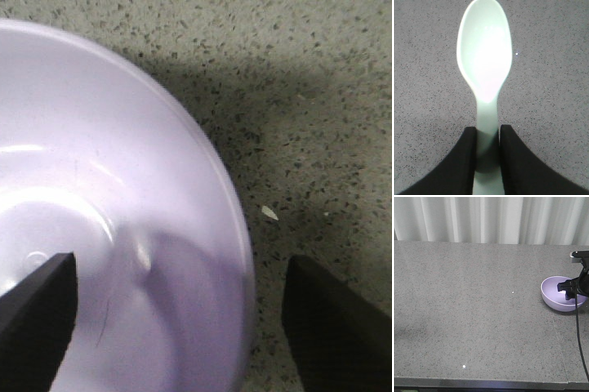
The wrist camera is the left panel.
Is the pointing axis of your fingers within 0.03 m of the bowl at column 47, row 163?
no

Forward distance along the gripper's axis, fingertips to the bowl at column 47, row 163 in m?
About 0.041 m, forward only.

